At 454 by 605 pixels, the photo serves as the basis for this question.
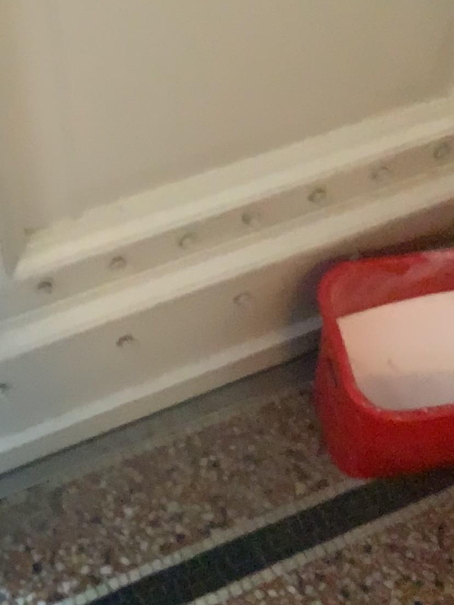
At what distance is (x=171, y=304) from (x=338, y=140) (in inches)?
11.7

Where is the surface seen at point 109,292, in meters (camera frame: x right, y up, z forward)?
(-0.14, 0.01, 1.04)

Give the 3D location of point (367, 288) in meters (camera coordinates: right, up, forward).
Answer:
(0.19, 0.02, 1.22)

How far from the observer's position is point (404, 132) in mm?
1066

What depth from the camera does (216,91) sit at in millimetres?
880

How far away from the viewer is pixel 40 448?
1.25m

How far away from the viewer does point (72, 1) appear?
2.34 ft

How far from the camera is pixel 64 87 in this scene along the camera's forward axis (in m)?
0.79

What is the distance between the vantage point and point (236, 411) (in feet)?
4.39

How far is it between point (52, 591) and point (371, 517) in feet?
1.49

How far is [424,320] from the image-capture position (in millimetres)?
1259

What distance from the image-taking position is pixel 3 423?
1.18 metres

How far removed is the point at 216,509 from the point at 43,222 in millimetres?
535

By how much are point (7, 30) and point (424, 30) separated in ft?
1.52

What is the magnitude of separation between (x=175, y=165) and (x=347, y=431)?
0.46 meters

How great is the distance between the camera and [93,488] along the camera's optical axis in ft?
4.14

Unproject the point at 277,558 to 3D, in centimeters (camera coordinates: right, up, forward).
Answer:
(7, -35, 122)

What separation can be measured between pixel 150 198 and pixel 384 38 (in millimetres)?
298
